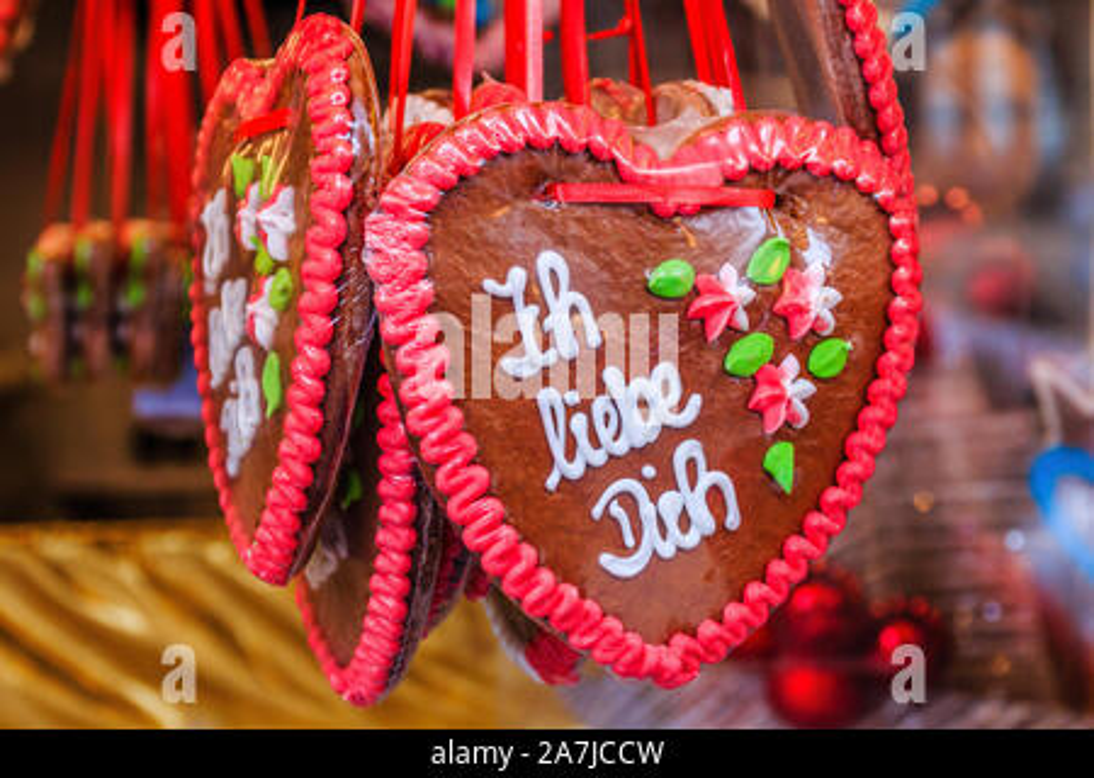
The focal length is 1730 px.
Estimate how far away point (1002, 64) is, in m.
1.243
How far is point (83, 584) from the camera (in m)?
0.993
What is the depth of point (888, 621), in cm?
97.2
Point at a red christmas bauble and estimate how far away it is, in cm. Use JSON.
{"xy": [818, 694], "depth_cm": 92.1}
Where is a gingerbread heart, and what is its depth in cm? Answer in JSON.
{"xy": [645, 363], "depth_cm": 49.8}
